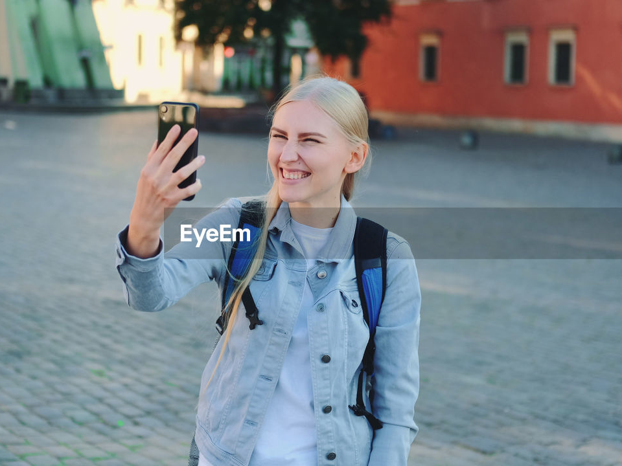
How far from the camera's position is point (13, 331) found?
24.0ft

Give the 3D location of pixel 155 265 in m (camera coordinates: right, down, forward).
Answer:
(-0.33, 0.07, 2.18)

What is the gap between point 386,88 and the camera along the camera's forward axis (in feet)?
141

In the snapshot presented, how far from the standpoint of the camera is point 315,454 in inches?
95.1

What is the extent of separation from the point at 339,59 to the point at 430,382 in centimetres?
3011

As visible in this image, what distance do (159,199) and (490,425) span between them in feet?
13.3

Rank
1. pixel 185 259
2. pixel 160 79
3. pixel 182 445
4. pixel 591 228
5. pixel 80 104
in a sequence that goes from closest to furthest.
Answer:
1. pixel 185 259
2. pixel 182 445
3. pixel 591 228
4. pixel 80 104
5. pixel 160 79

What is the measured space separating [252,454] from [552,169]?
72.2ft

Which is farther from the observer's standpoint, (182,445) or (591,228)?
(591,228)

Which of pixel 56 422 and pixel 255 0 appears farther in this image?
pixel 255 0

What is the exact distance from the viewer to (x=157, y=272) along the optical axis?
7.24 feet

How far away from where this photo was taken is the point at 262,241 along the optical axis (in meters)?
2.46

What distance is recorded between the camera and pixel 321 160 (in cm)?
245

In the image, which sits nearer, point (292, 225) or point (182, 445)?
point (292, 225)

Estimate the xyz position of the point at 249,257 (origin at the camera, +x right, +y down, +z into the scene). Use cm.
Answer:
(-15, 6, 249)

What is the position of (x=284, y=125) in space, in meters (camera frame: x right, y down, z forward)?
(-0.06, -0.25, 2.43)

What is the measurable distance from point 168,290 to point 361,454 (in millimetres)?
639

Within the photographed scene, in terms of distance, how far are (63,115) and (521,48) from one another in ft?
60.5

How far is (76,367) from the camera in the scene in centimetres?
653

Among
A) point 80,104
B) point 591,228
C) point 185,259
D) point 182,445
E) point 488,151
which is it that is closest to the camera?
point 185,259

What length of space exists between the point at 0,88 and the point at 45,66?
3244 millimetres

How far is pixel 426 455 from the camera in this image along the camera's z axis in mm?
5260

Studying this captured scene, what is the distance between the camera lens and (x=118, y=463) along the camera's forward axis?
490 centimetres
